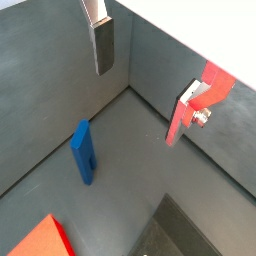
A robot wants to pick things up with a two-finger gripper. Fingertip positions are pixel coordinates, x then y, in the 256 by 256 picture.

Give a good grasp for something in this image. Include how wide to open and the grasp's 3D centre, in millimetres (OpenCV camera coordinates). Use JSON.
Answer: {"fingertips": [[69, 144], [99, 152]], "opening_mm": 52, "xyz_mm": [-65, 23, 250]}

